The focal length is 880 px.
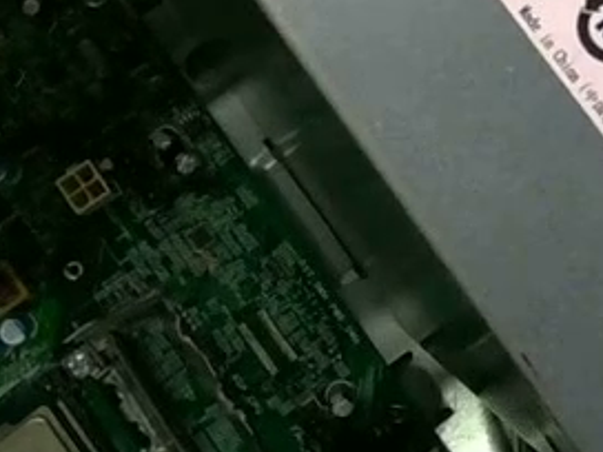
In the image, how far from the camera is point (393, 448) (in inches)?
8.73

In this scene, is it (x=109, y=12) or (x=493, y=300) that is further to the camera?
(x=109, y=12)

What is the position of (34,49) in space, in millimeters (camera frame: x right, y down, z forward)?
(-68, -45, 220)

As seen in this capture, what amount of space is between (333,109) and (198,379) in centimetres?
15.0

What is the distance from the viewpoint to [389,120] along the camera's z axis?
0.08 metres

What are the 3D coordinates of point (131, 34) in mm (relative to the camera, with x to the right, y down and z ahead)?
(-43, -49, 221)

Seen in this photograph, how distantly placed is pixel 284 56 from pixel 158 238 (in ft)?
0.45

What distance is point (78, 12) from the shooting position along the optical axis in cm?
22.0

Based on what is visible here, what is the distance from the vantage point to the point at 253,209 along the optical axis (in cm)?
22.3

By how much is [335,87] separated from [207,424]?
0.15m

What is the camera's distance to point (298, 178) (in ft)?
0.73

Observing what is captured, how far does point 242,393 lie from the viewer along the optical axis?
22.1 cm

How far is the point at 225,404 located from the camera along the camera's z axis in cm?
22.2

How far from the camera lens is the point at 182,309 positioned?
0.22 m

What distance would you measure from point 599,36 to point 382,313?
0.15 metres

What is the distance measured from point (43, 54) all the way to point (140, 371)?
83mm

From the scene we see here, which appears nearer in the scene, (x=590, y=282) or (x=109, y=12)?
(x=590, y=282)

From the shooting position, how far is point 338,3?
81mm

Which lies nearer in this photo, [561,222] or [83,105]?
[561,222]

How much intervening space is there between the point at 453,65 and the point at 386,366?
0.15m

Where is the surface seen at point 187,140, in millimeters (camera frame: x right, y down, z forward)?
(-29, -22, 221)
